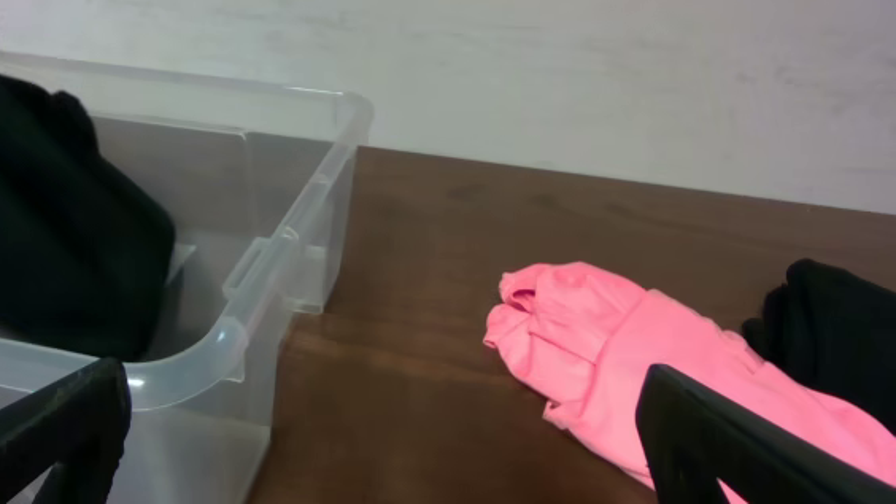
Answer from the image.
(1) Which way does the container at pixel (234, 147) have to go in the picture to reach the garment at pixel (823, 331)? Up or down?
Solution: down
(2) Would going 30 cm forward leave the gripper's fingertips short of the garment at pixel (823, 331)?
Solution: No.
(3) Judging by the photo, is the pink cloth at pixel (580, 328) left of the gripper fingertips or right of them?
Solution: right
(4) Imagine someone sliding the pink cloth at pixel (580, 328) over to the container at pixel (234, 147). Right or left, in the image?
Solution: left
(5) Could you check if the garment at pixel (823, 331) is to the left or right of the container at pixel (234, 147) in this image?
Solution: right
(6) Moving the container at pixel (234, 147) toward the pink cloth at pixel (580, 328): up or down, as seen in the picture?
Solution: down
